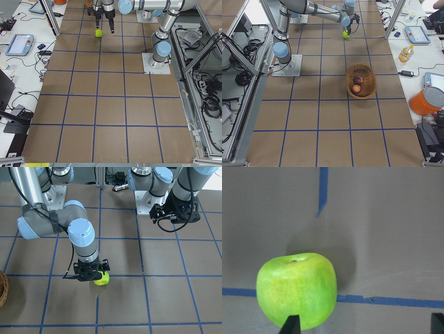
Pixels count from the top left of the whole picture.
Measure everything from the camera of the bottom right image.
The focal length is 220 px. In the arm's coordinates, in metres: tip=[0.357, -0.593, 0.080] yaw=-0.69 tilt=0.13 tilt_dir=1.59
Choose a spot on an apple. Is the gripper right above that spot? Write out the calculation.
Apple: at (297, 290)
Going straight down, the gripper lands at: (365, 291)
Error right in the picture ~ -0.061 m
Error up in the picture ~ 0.013 m
Picture right, in the arm's axes = (cos(yaw), sin(yaw)) = (cos(-0.69), sin(-0.69)) = (0.771, -0.637)
Picture up, in the arm's axes = (-sin(yaw), cos(yaw)) = (0.637, 0.771)
Move = error right * picture right + error up * picture up = -0.061 * (0.771, -0.637) + 0.013 * (0.637, 0.771) = (-0.039, 0.049) m
Goal = tip + move = (0.357, -0.593) + (-0.039, 0.049) = (0.318, -0.544) m
Length of the move = sqrt((-0.039)**2 + 0.049**2) = 0.063 m
Lined up (within 0.02 m)? 0.063 >= 0.02, so no
